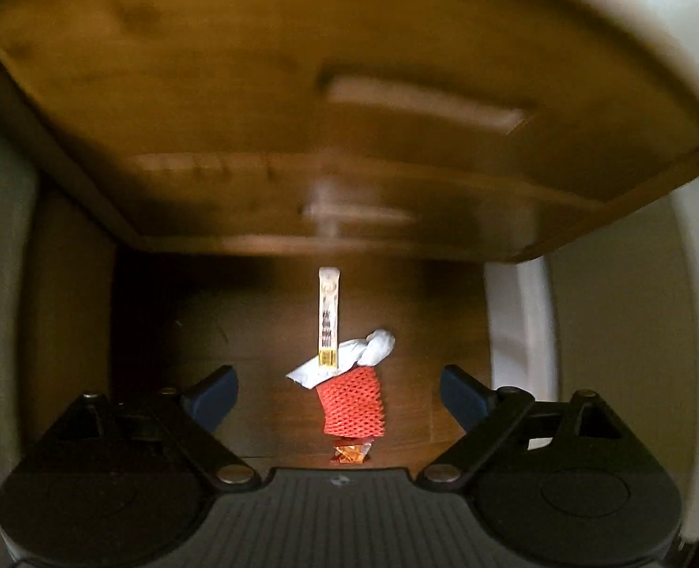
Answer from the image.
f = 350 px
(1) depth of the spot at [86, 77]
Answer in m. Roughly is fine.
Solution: ~0.09 m
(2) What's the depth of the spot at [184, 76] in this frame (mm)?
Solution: ~108 mm
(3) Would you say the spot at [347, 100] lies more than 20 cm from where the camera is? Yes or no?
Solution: no
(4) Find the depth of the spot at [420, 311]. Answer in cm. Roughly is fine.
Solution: ~50 cm
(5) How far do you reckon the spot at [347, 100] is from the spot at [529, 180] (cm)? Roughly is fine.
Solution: ~14 cm
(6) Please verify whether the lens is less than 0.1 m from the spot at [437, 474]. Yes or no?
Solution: yes
